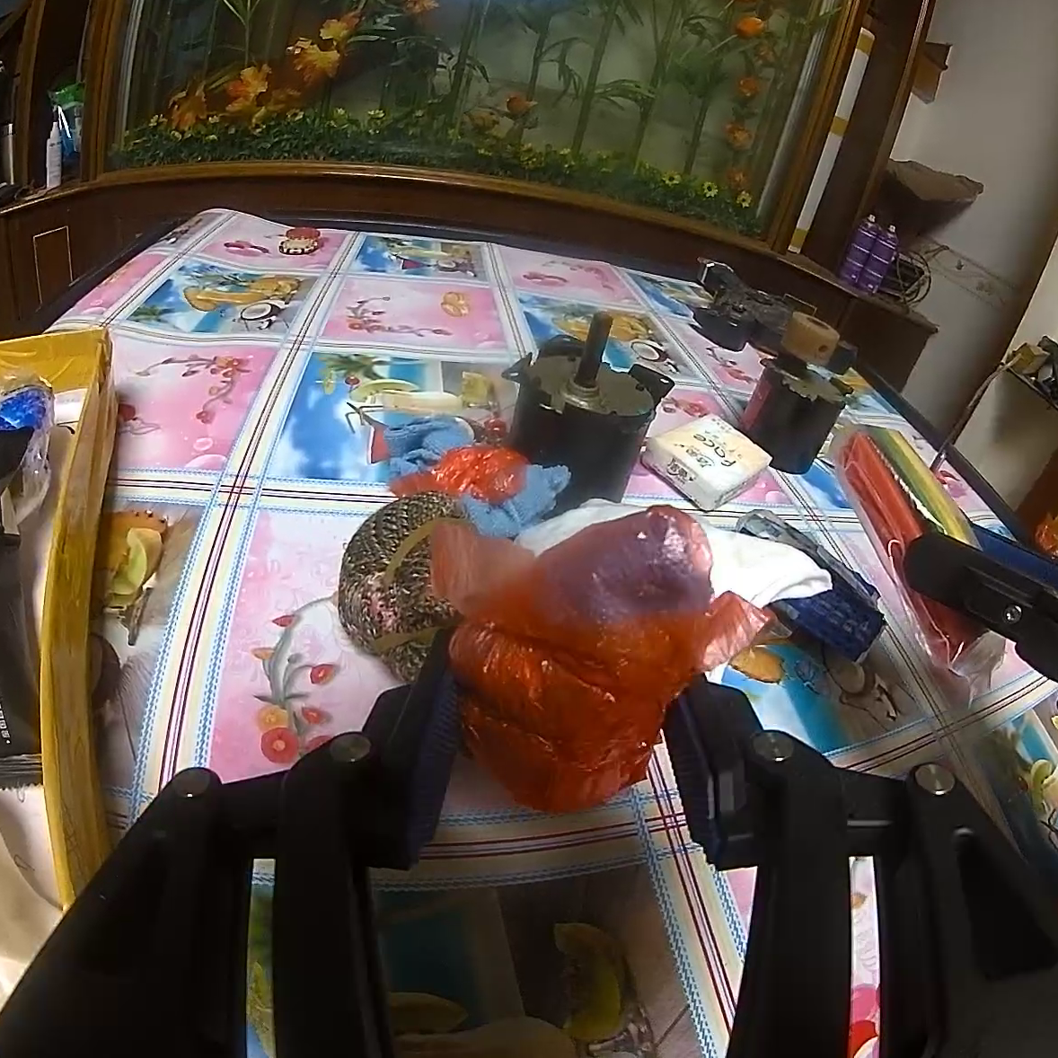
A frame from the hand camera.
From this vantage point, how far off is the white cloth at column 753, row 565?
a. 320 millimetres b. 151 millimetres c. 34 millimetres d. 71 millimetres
b

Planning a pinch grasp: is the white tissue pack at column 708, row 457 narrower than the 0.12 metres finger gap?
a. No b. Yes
b

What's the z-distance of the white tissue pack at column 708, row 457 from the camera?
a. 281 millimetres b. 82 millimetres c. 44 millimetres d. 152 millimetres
a

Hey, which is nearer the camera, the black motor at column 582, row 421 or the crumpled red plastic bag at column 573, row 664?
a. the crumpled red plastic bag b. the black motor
a

